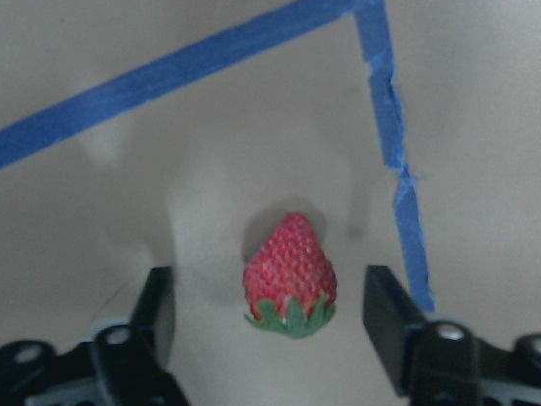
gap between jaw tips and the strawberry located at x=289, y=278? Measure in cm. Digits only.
2.1
